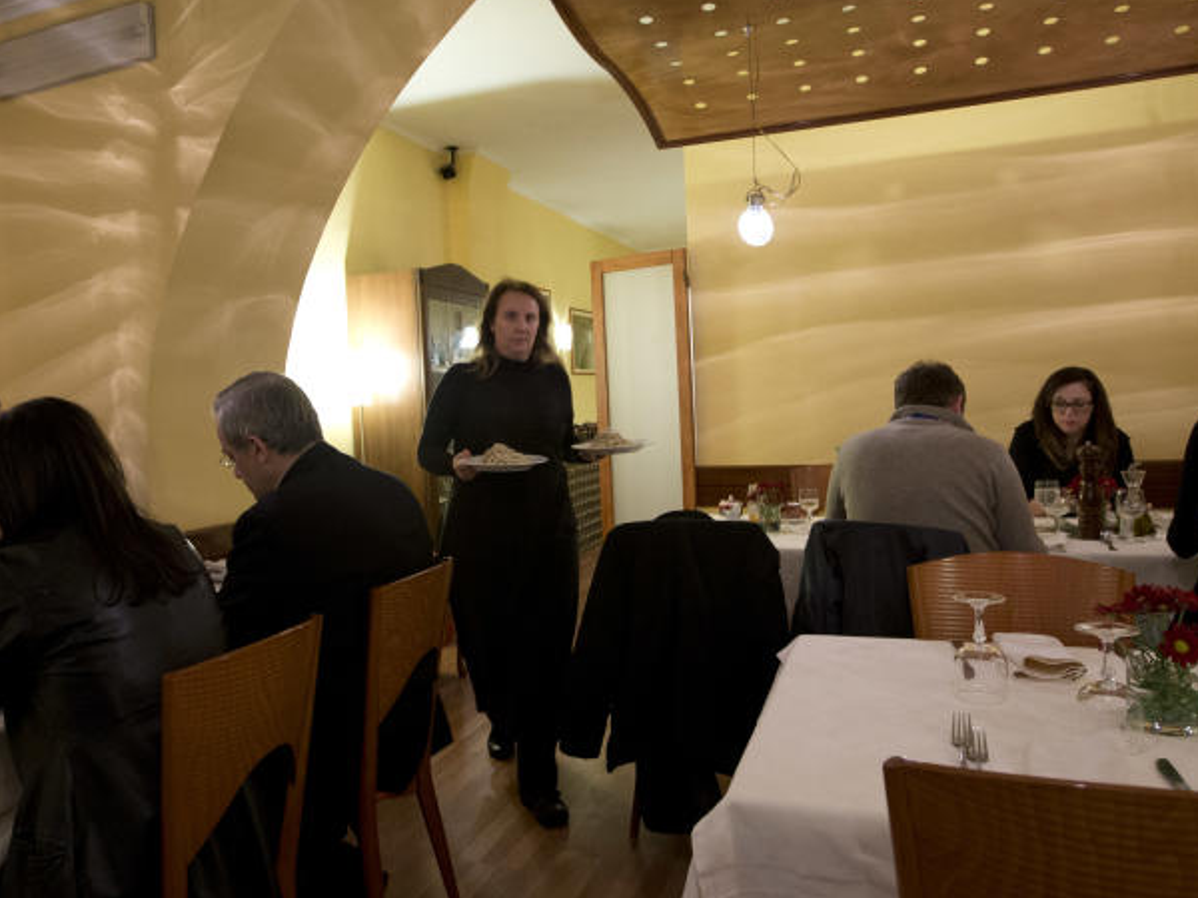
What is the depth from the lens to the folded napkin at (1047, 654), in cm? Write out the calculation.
Edges: (997, 647), (1086, 657)
True size across the line of sight ~ 16.5 cm
Size in pixels = sqrt((1086 - 997)**2 + (657 - 647)**2) = 90 px
Focal length ~ 920 px
Distance = focal length * true size / size in pixels = 920 * 16.5 / 90 = 168.7 cm
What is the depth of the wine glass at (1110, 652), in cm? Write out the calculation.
Edges: (1104, 616), (1103, 696)
True size across the line of sight ~ 13.0 cm
Size in pixels = sqrt((1104 - 1103)**2 + (696 - 616)**2) = 80 px
Distance = focal length * true size / size in pixels = 920 * 13.0 / 80 = 149.5 cm
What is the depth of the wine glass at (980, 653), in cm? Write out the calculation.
Edges: (983, 592), (982, 701)
True size across the line of sight ~ 18.7 cm
Size in pixels = sqrt((983 - 982)**2 + (701 - 592)**2) = 109 px
Distance = focal length * true size / size in pixels = 920 * 18.7 / 109 = 157.8 cm
